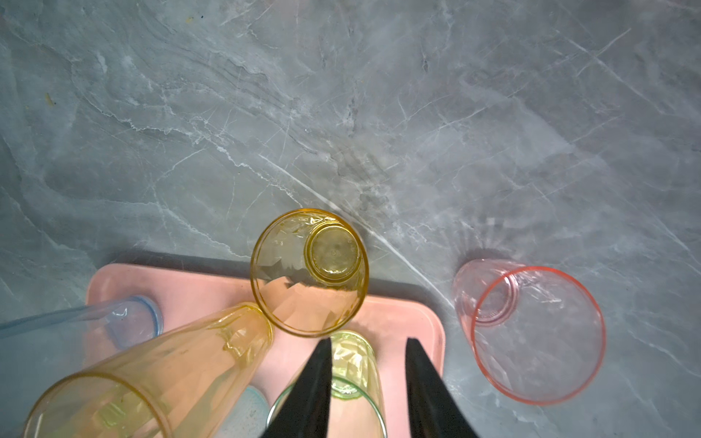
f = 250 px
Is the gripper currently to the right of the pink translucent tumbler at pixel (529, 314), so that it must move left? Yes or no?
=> No.
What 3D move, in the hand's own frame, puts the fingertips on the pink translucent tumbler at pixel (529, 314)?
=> Right 16.3 cm; down 10.8 cm; forward 11.2 cm.
